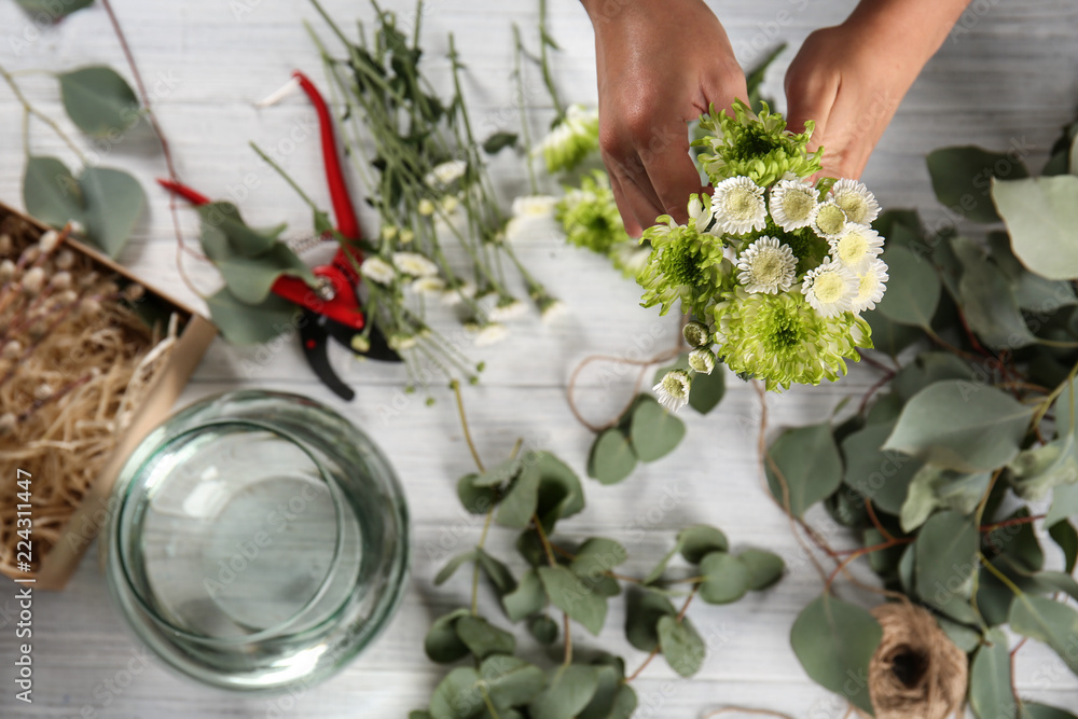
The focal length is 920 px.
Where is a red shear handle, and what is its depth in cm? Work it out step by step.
Location: (331, 163)
Edges: (301, 72), (353, 238)
Size in pixels = √((353 − 301)² + (238 − 72)²) = 174 px
Actual size ≈ 11.3 cm
Distance from the camera = focal length × actual size ÷ size in pixels = 920 × 11.3 ÷ 174 = 59.7 cm
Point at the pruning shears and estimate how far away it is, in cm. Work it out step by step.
Location: (332, 278)
Edges: (293, 74), (351, 398)
Size in pixels = √((351 − 293)² + (398 − 74)²) = 329 px
Actual size ≈ 21.3 cm
Distance from the camera = focal length × actual size ÷ size in pixels = 920 × 21.3 ÷ 329 = 59.6 cm
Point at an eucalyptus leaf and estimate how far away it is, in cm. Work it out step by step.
Location: (962, 426)
Edges: (895, 427), (1028, 424)
Size in pixels = √((1028 − 895)² + (427 − 424)²) = 133 px
Actual size ≈ 7.6 cm
Distance from the camera = focal length × actual size ÷ size in pixels = 920 × 7.6 ÷ 133 = 52.6 cm
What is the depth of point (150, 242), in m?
0.617
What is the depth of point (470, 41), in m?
0.615
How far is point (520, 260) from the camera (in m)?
0.610
